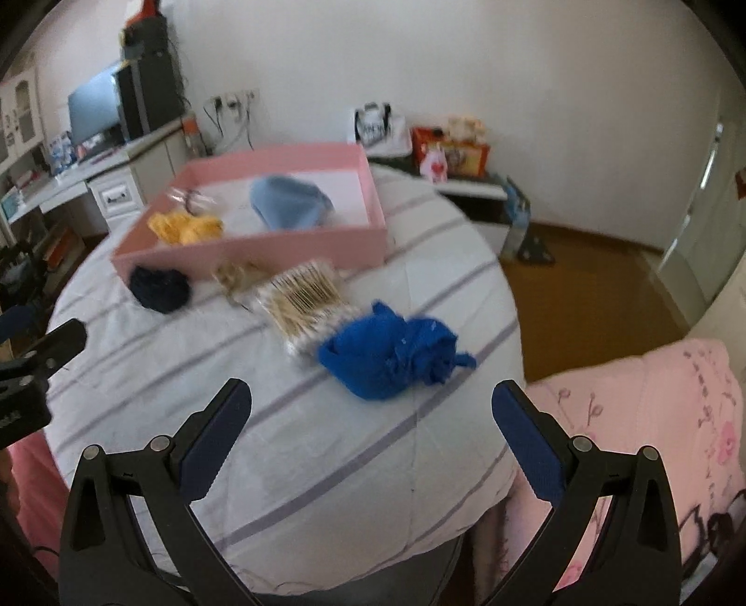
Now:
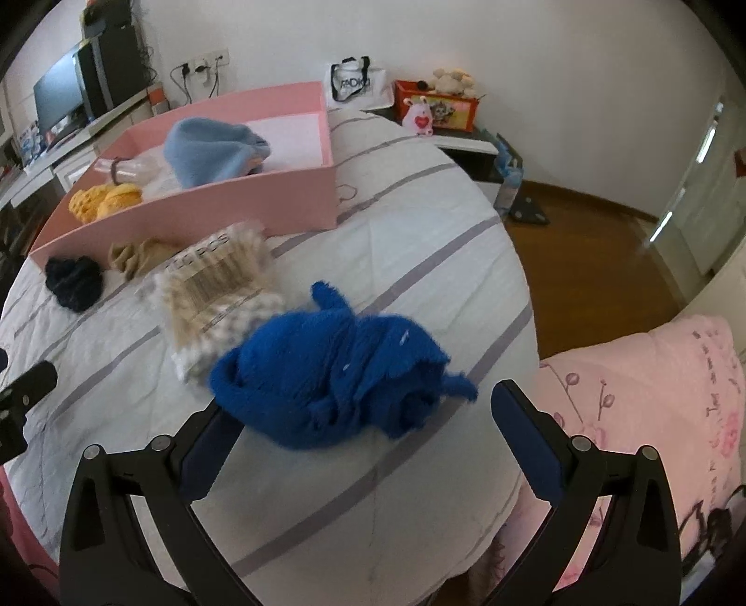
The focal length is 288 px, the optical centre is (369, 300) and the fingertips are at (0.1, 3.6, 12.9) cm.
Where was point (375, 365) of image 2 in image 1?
[419, 339]
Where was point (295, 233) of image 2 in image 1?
[356, 269]
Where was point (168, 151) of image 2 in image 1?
[256, 198]
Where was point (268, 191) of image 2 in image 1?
[339, 239]
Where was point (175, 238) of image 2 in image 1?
[265, 264]
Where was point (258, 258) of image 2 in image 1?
[334, 284]
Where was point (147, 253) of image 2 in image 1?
[246, 273]
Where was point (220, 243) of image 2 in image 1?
[308, 272]
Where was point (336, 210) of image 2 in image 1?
[384, 253]
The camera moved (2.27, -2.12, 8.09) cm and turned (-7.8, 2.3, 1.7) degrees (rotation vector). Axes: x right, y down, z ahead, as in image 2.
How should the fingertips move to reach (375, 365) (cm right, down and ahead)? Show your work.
Match in image 1: (419, 339)
Lens distortion: small
With the camera's turn undone = (419, 339) rotated by (7.8, -2.3, -1.7) degrees = (407, 298)
Disparity in y = 298 - 365 = -67 px
Pixels from centre = 298 - 300 = -2 px
Depth = (focal length * move down - pixels from centre * move ahead) / disparity = (288 * (-2.12) - (-2) * 8.09) / (-67) = (-610.56 - (-16.18)) / (-67) = -594.38 / (-67) = 8.9 cm
Right of the camera = (x - centre x) * depth / focal length = (375 - 369) * 8.9 / 288 = 0.2 cm
Down from the camera = (y - centre y) * depth / focal length = (365 - 300) * 8.9 / 288 = 2.0 cm
From the fingertips = (right, down, depth) - fingertips = (0.2, 2.0, 8.9) - (0.1, 3.6, 12.9) = (0.1, -1.6, -4.0) cm
Would closing now pinch that exact spot? no
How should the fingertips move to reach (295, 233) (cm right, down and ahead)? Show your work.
Match in image 1: (356, 269)
Lens distortion: too large to triangulate
Depth: about 17.8 cm
Right of the camera: about -4.8 cm
Down from the camera: about -4.3 cm
From the fingertips = (right, down, depth) - fingertips = (-4.8, -4.3, 17.8) - (0.1, 3.6, 12.9) = (-4.9, -7.9, 4.9) cm
Would closing now pinch that exact spot? no
